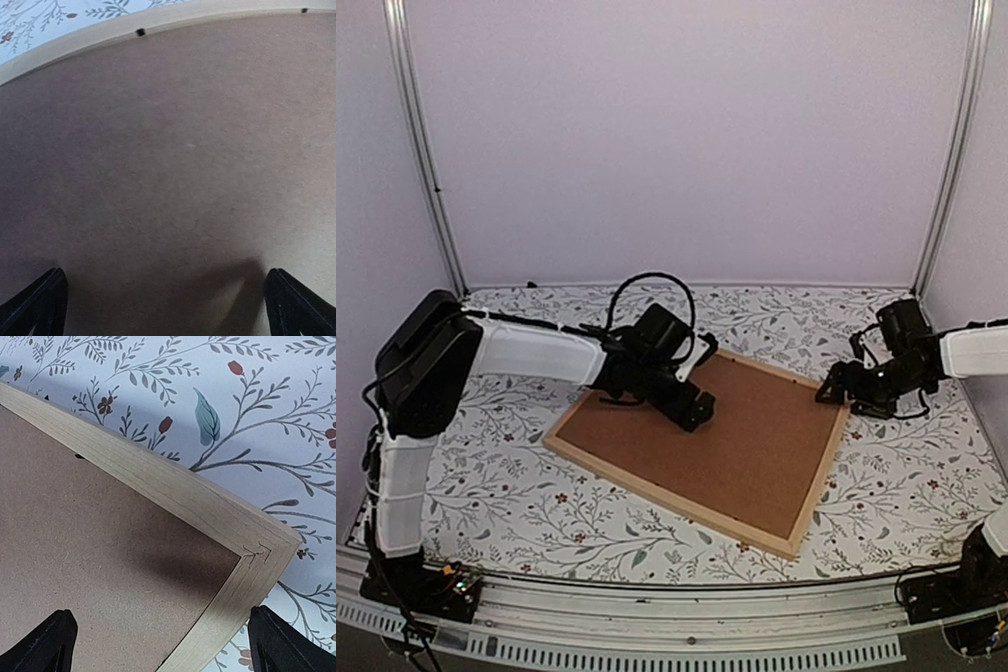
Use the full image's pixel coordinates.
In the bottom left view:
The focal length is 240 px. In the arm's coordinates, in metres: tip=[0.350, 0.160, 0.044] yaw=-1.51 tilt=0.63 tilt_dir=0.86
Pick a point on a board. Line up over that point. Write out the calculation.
Board: pixel (70, 543)
Where the gripper would land: (185, 599)
Error right in the picture ≈ -0.080 m
Error up in the picture ≈ 0.023 m
Picture right, in the arm's axes = (cos(yaw), sin(yaw)) = (cos(-1.51), sin(-1.51)) = (0.061, -0.998)
Picture up, in the arm's axes = (-sin(yaw), cos(yaw)) = (0.998, 0.061)
Move = error right × picture right + error up × picture up = -0.080 × (0.061, -0.998) + 0.023 × (0.998, 0.061) = (0.018, 0.081) m
Target = tip + move = (0.350, 0.160) + (0.018, 0.081) = (0.368, 0.241) m
Length of the move = √(0.018² + 0.081²) = 0.083 m
Lined up already (within 0.02 m)? 0.083 ≥ 0.02, so no
